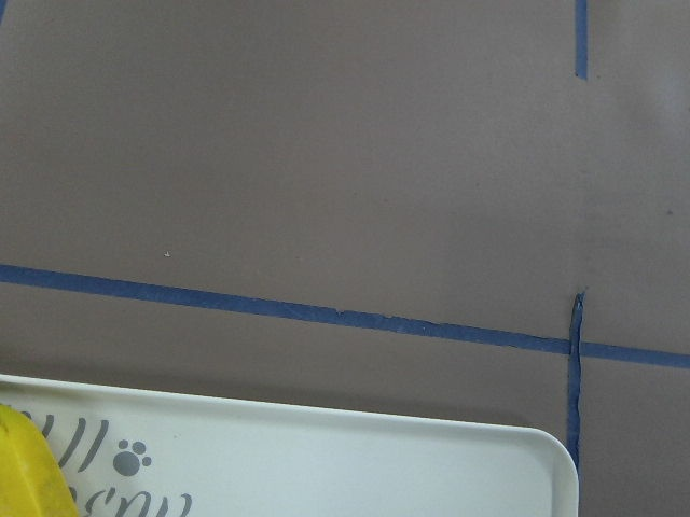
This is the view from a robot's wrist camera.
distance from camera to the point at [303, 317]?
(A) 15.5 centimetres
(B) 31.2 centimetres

B

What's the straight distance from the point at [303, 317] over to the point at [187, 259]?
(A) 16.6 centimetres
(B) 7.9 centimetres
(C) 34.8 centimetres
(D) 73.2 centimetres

B

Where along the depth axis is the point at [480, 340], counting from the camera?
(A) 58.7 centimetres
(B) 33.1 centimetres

B

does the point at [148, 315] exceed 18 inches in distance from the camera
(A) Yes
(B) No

B

